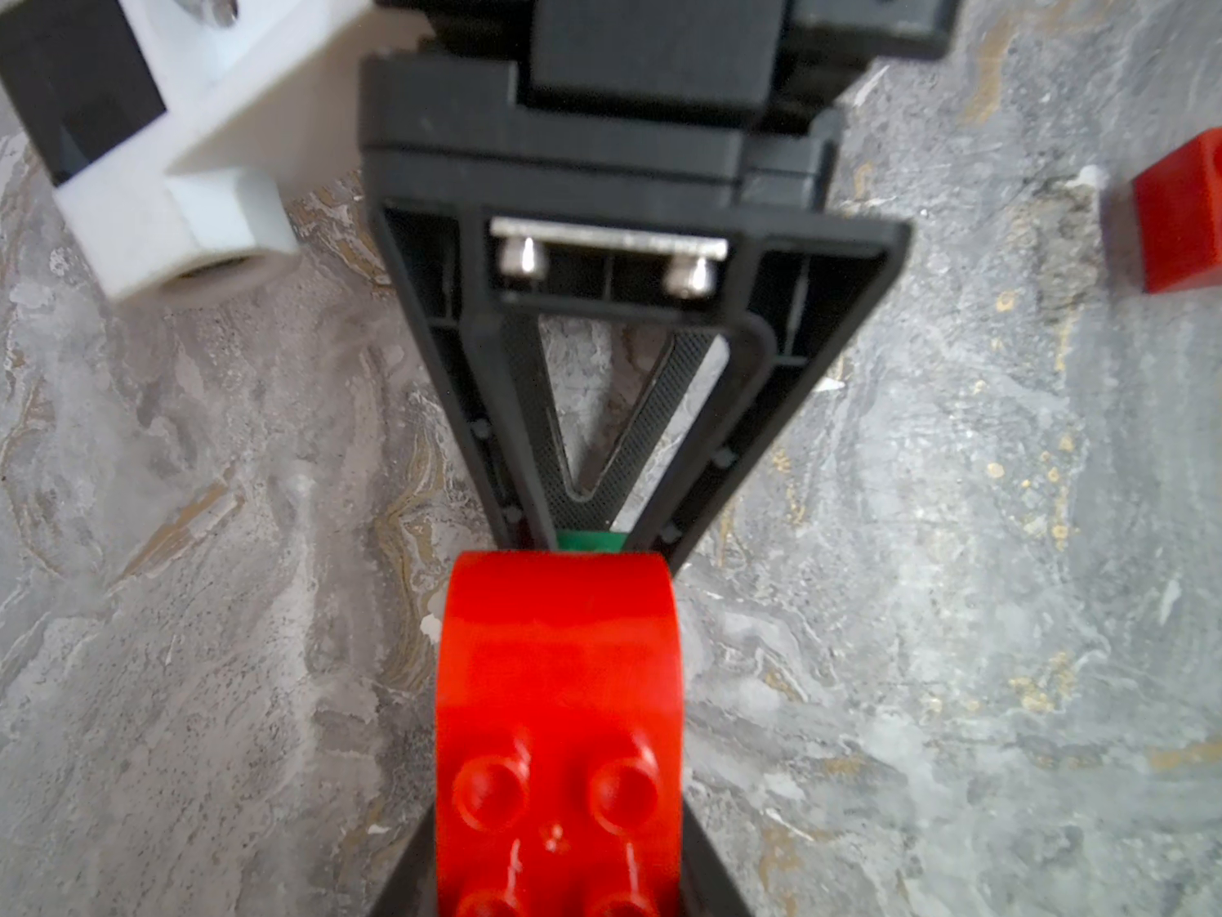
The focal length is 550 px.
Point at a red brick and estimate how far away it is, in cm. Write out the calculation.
Position in the image: (558, 681)
Edges: (435, 758), (682, 759)
Size in the image = √((682 − 435)² + (759 − 758)²) = 247 px
Physical size ≈ 3.2 cm
Depth = focal length × physical size ÷ size in the image = 550 × 3.2 ÷ 247 = 7.1 cm
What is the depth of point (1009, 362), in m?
0.156
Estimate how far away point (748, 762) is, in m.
0.160
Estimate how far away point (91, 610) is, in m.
0.187
